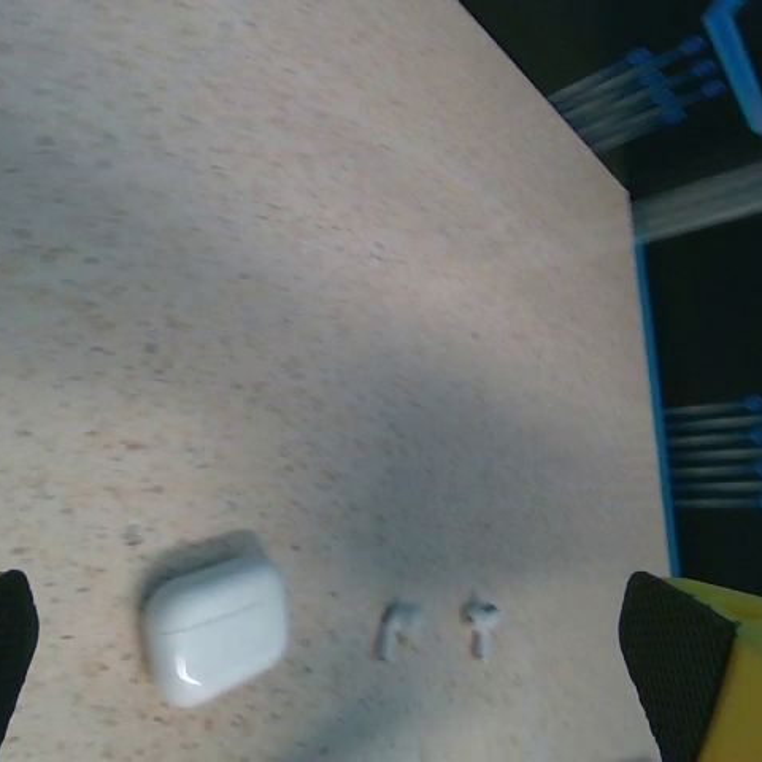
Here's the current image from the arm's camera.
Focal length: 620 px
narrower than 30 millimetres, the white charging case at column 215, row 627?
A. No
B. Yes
A
